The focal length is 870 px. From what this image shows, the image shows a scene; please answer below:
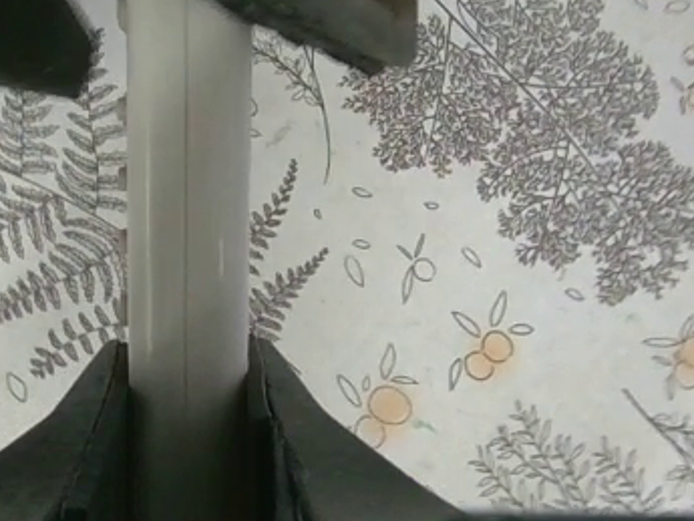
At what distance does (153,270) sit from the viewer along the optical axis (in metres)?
0.112

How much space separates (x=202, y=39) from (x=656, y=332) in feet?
0.686

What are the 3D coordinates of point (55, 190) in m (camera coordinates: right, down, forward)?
(-0.087, -0.021, 0.249)

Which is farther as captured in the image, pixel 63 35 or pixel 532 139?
pixel 532 139

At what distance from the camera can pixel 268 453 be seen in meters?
0.094

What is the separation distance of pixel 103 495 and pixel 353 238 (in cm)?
19.0

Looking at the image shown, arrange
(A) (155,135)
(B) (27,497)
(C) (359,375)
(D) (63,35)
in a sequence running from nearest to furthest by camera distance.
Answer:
(B) (27,497), (A) (155,135), (D) (63,35), (C) (359,375)

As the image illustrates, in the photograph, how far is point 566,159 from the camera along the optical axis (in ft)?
0.917

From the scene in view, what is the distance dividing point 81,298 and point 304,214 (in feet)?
0.234

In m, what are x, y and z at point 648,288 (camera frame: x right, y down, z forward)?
(0.089, 0.008, 0.282)

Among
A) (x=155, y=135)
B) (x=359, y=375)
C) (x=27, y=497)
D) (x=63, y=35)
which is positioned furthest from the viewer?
(x=359, y=375)

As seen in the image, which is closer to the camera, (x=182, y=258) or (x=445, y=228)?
(x=182, y=258)

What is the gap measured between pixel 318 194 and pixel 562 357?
88 mm

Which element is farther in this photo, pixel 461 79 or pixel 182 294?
pixel 461 79

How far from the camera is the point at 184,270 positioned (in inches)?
4.43

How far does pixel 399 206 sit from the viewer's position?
0.882 feet

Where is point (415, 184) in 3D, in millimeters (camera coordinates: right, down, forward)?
(19, -23, 270)

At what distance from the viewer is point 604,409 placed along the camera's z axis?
0.907ft

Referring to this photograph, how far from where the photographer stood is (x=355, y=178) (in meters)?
0.267

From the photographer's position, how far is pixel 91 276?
0.820 ft

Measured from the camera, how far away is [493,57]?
27.7cm

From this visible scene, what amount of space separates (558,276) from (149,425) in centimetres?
18.6

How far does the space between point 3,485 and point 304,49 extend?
0.205m
